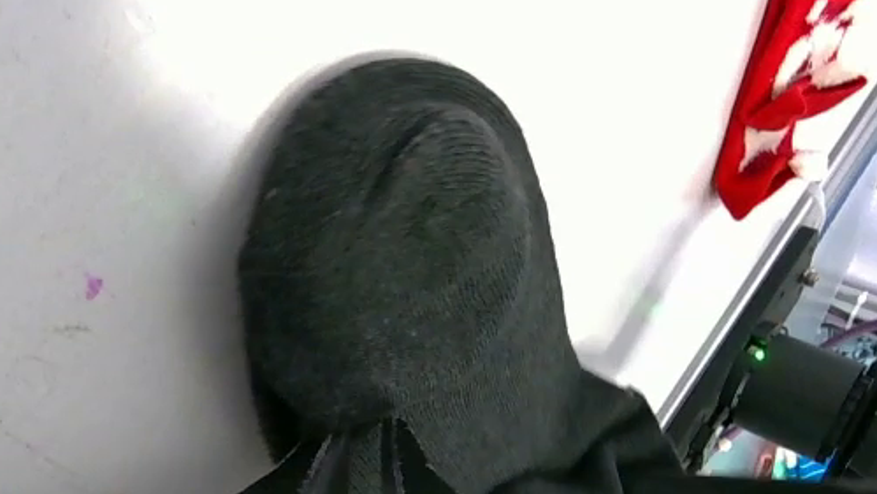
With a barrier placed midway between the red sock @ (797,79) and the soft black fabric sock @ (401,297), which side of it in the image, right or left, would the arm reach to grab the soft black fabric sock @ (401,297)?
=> left
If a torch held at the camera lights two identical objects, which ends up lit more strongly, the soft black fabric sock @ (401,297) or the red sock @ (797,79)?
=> the soft black fabric sock
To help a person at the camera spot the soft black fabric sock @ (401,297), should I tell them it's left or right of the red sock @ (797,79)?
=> left
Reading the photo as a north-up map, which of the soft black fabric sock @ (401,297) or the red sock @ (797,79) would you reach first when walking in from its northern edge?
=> the red sock
